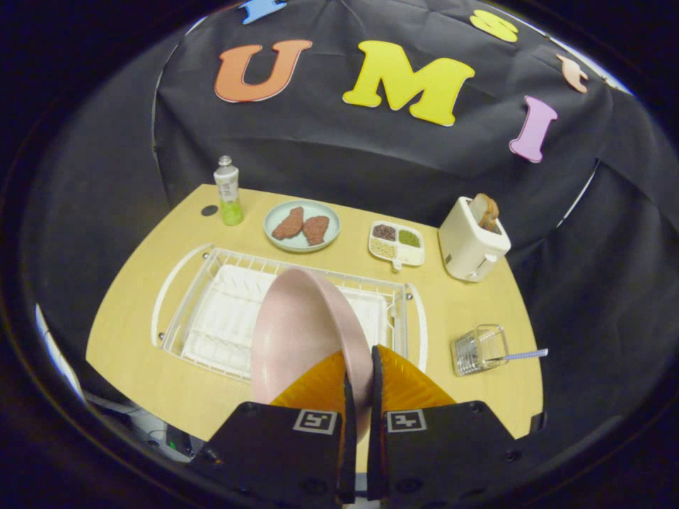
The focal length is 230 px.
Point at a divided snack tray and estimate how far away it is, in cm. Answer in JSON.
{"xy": [397, 243], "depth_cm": 63.9}
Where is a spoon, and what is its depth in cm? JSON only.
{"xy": [525, 355], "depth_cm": 29.6}
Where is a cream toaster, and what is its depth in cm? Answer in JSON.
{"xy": [474, 240], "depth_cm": 50.5}
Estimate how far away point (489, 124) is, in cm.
53.2
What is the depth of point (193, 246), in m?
0.48
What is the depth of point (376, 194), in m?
0.78
